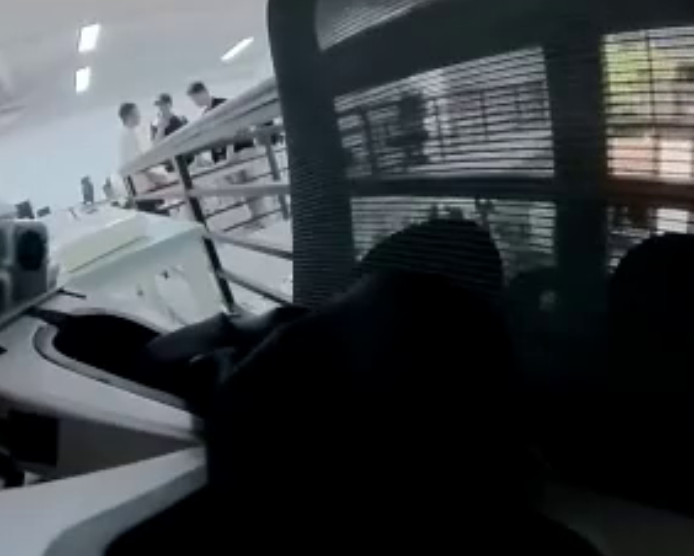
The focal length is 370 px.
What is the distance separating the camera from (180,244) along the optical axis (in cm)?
82.6

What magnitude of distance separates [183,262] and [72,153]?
21.428 feet

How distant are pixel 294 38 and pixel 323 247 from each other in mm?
193

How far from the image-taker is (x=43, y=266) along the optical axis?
0.143 metres

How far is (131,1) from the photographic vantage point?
231.9 cm

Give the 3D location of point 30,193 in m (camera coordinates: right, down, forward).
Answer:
(-5.331, -1.407, 5.002)

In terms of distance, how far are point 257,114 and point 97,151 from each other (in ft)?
21.361

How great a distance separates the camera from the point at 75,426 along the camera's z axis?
95 millimetres

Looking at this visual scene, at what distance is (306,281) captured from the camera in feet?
1.121

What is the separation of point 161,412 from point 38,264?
97mm

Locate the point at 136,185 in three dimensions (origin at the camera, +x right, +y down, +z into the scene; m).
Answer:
(-1.610, -0.703, 2.555)

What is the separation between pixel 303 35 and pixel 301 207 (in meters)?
0.156

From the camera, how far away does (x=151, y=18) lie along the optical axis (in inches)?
98.91

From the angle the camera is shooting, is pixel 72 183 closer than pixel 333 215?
No

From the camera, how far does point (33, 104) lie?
464.7 centimetres

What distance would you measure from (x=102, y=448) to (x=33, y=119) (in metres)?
7.420

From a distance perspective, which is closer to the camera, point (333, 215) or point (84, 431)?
point (84, 431)

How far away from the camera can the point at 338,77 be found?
0.943 feet

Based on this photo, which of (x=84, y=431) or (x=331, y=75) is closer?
(x=84, y=431)

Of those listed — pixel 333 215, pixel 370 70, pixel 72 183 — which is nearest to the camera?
pixel 370 70

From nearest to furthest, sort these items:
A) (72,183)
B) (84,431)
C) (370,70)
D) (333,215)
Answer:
(84,431), (370,70), (333,215), (72,183)

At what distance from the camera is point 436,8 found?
21.0 cm

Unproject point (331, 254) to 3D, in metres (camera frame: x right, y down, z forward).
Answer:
(-0.014, -0.021, 0.328)
